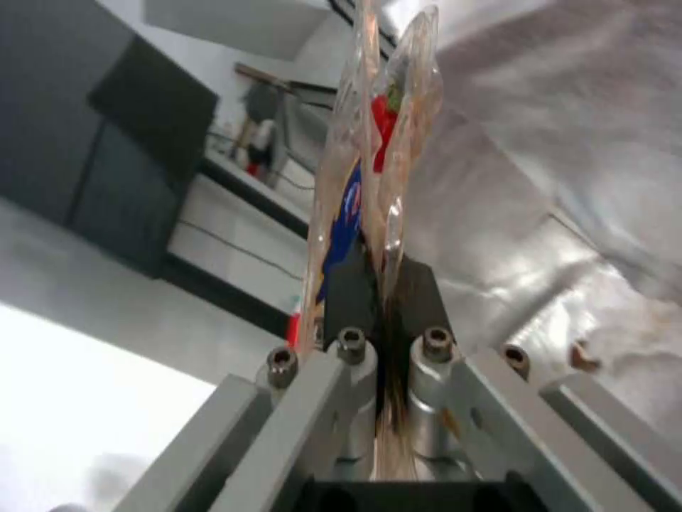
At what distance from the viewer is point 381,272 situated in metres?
0.120

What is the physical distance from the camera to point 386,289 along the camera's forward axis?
0.115 metres
